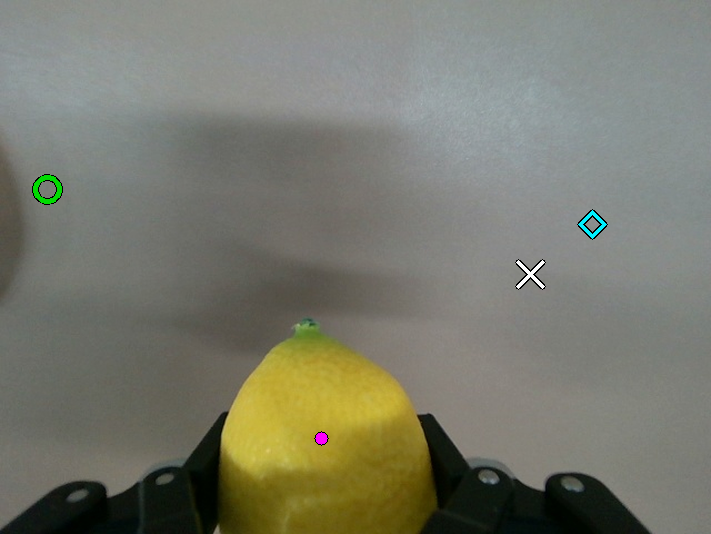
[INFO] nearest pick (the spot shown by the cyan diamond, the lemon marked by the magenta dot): lemon marked by the magenta dot
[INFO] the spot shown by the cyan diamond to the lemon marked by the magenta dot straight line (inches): 9.3
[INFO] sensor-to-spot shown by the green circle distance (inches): 11.5
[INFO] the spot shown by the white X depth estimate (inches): 11.2
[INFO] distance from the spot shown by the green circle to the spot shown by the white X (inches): 13.1
